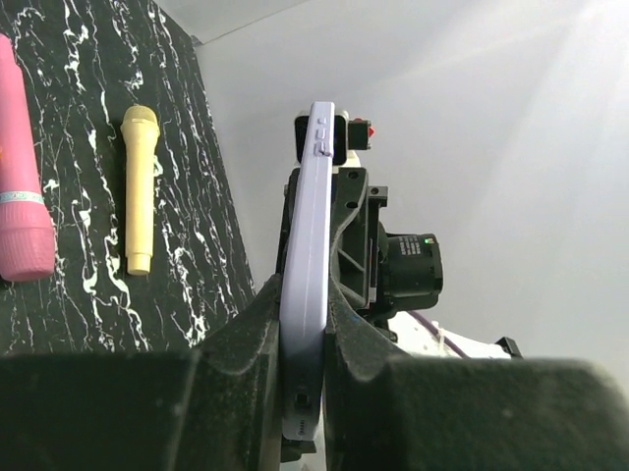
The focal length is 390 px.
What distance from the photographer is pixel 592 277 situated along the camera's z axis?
26.91 inches

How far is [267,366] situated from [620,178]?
821 mm

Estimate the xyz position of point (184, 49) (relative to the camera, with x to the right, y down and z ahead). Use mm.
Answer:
(-260, -400, 805)

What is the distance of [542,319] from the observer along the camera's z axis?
0.71 meters

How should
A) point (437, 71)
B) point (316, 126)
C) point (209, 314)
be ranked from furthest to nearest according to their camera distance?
point (437, 71) > point (209, 314) > point (316, 126)

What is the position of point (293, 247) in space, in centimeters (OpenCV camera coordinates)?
(-0.4, 0.3, 11.4)

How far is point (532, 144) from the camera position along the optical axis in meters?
0.70

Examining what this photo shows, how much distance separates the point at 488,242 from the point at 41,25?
2.473 feet

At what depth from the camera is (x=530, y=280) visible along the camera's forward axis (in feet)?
2.33

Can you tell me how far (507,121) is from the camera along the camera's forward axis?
715mm

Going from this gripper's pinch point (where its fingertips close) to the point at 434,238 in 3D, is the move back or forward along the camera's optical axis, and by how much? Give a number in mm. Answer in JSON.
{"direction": "forward", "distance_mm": 193}

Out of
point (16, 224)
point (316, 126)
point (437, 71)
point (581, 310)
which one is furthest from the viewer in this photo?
point (437, 71)

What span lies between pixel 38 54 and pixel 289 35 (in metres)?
0.56

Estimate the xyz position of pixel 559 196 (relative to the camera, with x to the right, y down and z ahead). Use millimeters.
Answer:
(458, -76, 691)

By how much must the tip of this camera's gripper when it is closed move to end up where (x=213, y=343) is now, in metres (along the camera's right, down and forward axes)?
(-0.018, 0.005, -0.066)

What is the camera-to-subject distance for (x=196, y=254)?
633 mm

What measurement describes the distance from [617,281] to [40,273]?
0.85 metres

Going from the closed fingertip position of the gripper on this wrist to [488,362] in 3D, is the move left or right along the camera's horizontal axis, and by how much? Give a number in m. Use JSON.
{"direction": "right", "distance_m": 0.018}

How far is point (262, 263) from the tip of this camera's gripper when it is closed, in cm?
70.5

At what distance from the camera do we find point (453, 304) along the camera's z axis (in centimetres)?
74.3

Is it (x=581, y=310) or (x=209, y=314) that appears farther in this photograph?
(x=581, y=310)

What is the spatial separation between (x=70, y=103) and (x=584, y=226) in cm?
82.1

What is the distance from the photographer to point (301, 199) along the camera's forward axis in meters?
0.13

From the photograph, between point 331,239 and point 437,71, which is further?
point 437,71

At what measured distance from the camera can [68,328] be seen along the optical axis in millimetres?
367

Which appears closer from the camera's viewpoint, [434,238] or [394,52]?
[434,238]

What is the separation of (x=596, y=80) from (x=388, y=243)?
62.0 cm
